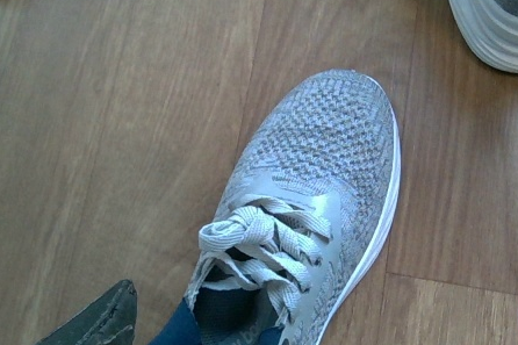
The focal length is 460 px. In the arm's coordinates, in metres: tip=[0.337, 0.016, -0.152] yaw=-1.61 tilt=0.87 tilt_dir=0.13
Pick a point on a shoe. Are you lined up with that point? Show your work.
Shoe: pixel (299, 228)
Going straight down, the gripper lands at: (361, 329)
Gap right in the image ≈ -0.024 m
Gap up in the image ≈ 0.041 m
Image right, in the arm's axes = (cos(yaw), sin(yaw)) = (cos(-1.61), sin(-1.61)) = (-0.039, -0.999)
Image up, in the arm's axes = (-sin(yaw), cos(yaw)) = (0.999, -0.039)
Move = gap right × image right + gap up × image up = -0.024 × (-0.039, -0.999) + 0.041 × (0.999, -0.039) = (0.042, 0.022) m
Target = tip + move = (0.337, 0.016) + (0.042, 0.022) = (0.379, 0.038) m
Length of the move = √(0.042² + 0.022²) = 0.047 m
Lined up (within 0.02 m)? 0.047 ≥ 0.02, so no
